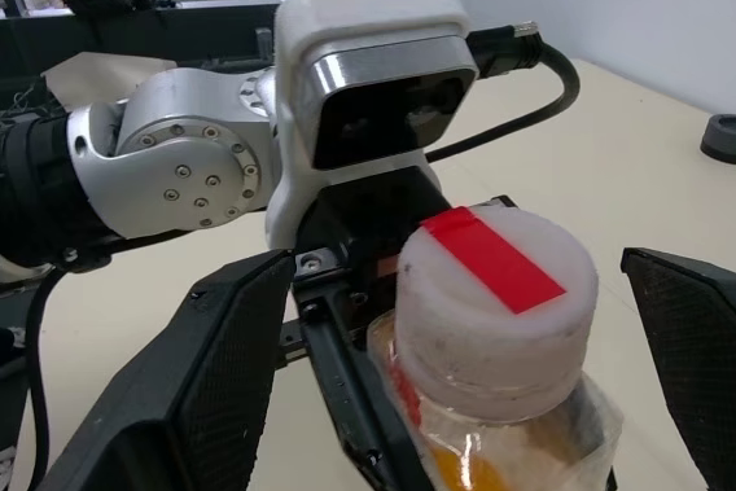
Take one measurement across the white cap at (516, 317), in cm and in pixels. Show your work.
True span ≈ 3.6 cm
Edge pixels: (397, 297), (588, 329)
Span in the image = √((588 − 397)² + (329 − 297)²) = 194 px
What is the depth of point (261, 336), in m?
0.084
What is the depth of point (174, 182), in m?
0.193
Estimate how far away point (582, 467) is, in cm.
9.9
